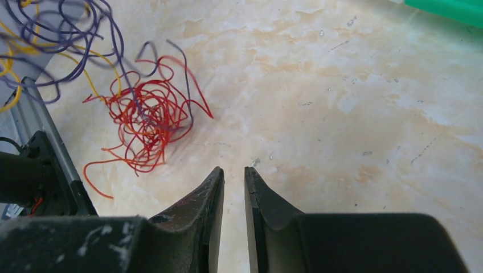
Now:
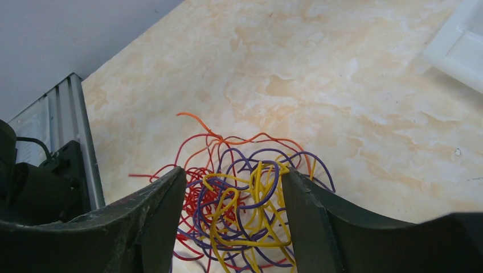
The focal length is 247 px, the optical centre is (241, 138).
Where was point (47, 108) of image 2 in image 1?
[10, 113]
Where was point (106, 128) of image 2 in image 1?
[64, 112]
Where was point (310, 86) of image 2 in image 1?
[215, 19]
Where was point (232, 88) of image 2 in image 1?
[157, 43]
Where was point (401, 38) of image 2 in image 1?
out of view
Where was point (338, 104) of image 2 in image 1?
[237, 27]
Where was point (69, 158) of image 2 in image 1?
[38, 145]
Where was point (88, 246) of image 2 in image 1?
on the gripper
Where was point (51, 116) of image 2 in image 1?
[16, 119]
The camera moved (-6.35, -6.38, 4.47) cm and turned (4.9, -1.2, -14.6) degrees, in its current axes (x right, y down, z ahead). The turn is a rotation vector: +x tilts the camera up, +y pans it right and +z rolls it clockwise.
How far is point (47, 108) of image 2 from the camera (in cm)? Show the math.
In image 1: (10, 113)
Lens distortion: small
With the camera's turn undone = (10, 113) rotated by (-4.9, 1.2, 14.6) degrees = (33, 79)
Parallax in y = 79 - 108 = -29 px
Pixels from centre = 79 - 138 = -59 px
Depth = (focal length * move down - pixels from centre * move ahead) / parallax = (247 * (-6.38) - (-59) * 4.47) / (-29) = (-1575.86 - (-263.73)) / (-29) = -1312.13 / (-29) = 45.2 cm
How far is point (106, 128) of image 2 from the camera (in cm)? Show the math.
In image 1: (64, 112)
Lens distortion: small
With the camera's turn undone = (64, 112) rotated by (-4.9, 1.2, 14.6) degrees = (83, 91)
Parallax in y = 91 - 128 = -37 px
Pixels from centre = 91 - 138 = -47 px
Depth = (focal length * move down - pixels from centre * move ahead) / parallax = (247 * (-6.38) - (-47) * 4.47) / (-37) = (-1575.86 - (-210.09)) / (-37) = -1365.77 / (-37) = 36.9 cm
